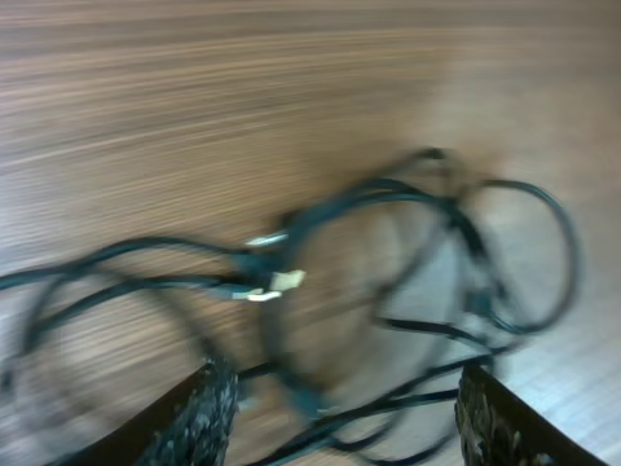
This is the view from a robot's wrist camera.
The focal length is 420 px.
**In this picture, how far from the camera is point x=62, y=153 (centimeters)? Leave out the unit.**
21.0

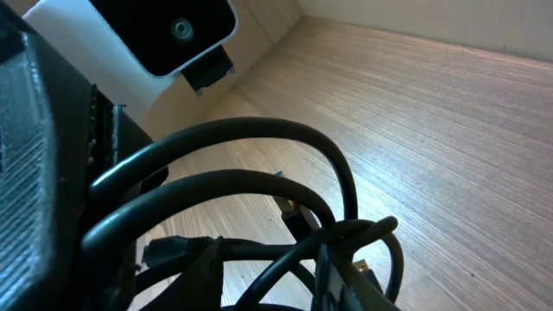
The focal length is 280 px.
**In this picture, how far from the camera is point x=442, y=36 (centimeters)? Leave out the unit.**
43.1

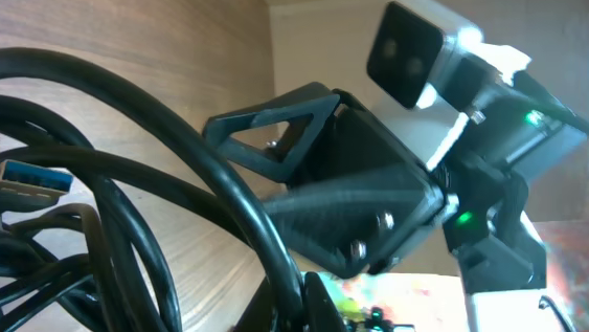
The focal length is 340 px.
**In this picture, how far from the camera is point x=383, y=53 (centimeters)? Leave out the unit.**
17.8

